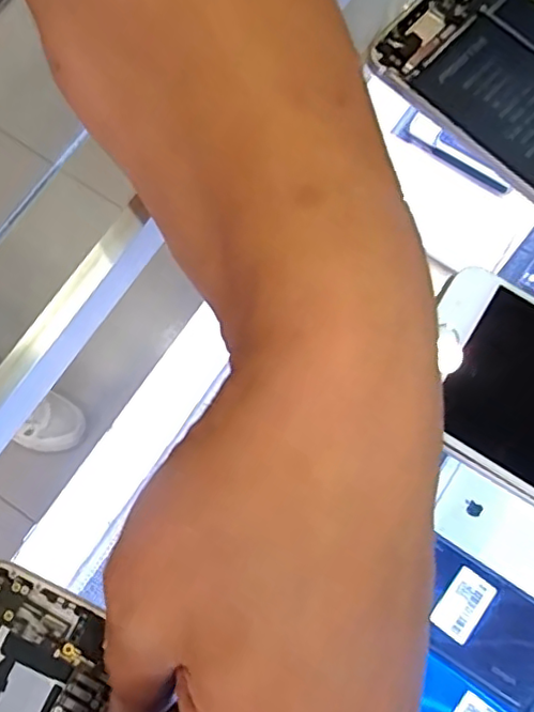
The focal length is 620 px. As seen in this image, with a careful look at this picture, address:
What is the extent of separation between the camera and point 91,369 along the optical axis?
1139mm

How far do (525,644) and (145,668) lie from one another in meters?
0.419

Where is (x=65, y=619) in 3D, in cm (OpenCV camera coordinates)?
(-6.8, 8.9, 19.3)

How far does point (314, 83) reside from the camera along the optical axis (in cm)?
16.3

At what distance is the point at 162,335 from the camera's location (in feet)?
3.744

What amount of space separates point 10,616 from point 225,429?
4.50 inches

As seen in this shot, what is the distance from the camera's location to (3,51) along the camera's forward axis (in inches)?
50.07

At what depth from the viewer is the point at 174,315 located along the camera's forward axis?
3.727ft

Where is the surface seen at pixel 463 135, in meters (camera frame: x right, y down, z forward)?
(0.075, -0.086, 0.267)

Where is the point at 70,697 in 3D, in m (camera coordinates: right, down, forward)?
(-0.064, 0.110, 0.183)

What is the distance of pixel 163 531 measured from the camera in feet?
0.437

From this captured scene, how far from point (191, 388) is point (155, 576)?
35.0 centimetres

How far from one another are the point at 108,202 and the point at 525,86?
1032 mm

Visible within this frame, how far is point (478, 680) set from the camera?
0.463 m

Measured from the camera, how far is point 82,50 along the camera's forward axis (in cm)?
20.4

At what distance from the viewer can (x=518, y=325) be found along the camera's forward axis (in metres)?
0.241
